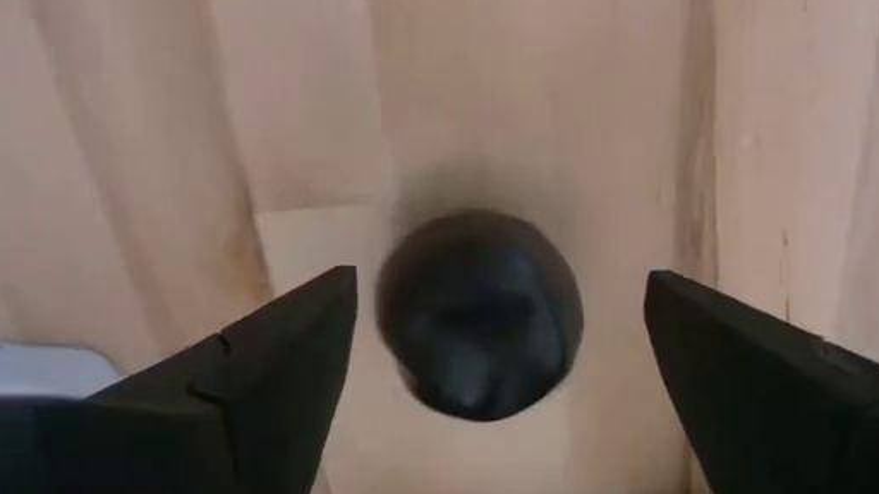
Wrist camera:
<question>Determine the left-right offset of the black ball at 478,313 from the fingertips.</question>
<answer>Left: 0.6 centimetres</answer>
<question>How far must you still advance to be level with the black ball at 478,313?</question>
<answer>2.1 centimetres</answer>
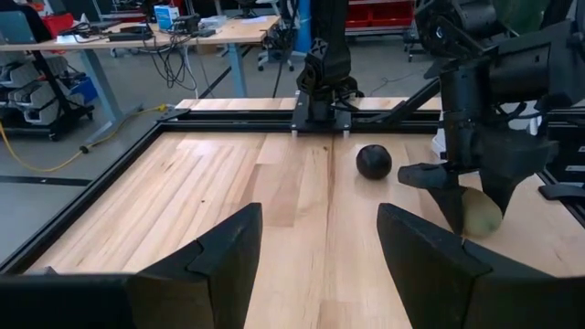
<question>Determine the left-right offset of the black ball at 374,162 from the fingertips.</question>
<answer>Right: 11.6 centimetres</answer>
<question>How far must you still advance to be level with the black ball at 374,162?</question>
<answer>35.5 centimetres</answer>
